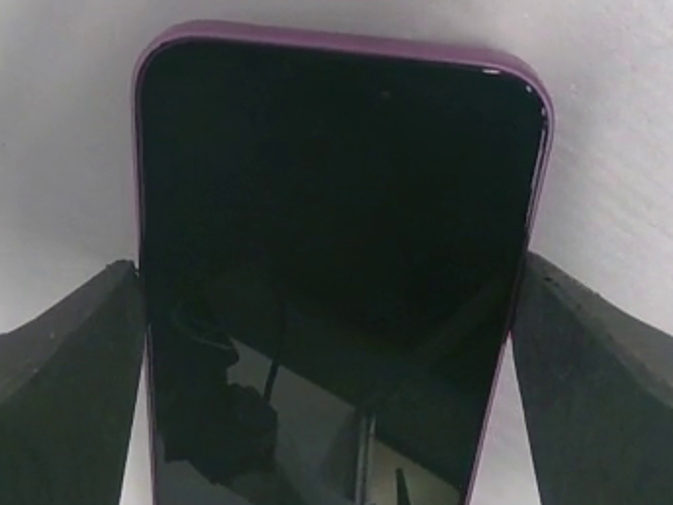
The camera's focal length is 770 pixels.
The surface at (182, 169) has a depth from the camera of 134 millimeters.
Checking the surface at (636, 392) against the surface at (374, 132), the one with less depth is the surface at (636, 392).
The depth of the phone near (335, 155) is 131 millimeters.
The direct distance between the phone near (335, 155) and the surface at (488, 504) works out to 97 millimeters.
Out of the surface at (370, 413) and the surface at (280, 149), closest to the camera is the surface at (280, 149).
The surface at (135, 214) and the surface at (488, 504) differ in depth, and the closer of them is the surface at (135, 214).
